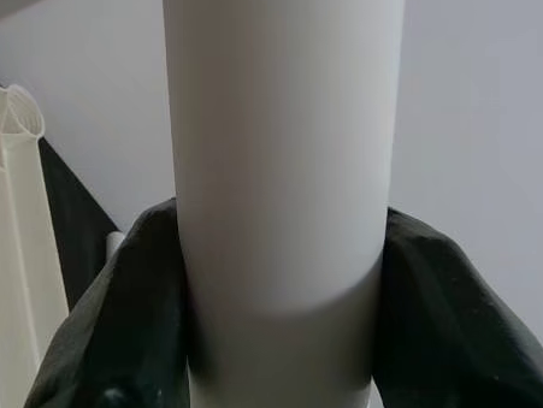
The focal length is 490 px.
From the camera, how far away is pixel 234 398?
0.078m

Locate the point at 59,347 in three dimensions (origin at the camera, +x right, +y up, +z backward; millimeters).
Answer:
(-27, -19, -62)

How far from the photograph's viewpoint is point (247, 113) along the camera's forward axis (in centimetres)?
6.3

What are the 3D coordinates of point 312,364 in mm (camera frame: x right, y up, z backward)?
(6, -24, -73)

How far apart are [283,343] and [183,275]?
0.018 m

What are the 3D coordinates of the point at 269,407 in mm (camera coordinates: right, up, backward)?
(0, -31, -76)

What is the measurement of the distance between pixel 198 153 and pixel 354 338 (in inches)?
1.45

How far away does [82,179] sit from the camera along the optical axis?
559 mm

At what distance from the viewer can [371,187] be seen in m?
0.069

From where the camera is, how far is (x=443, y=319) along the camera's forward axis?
63mm

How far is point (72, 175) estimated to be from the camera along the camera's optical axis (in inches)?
22.32

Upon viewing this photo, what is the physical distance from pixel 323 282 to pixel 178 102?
32 mm

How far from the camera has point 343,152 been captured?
0.065 m

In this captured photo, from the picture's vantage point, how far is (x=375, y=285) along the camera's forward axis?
7.6cm

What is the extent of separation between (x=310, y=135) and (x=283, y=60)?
10 millimetres

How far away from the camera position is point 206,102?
0.063 metres
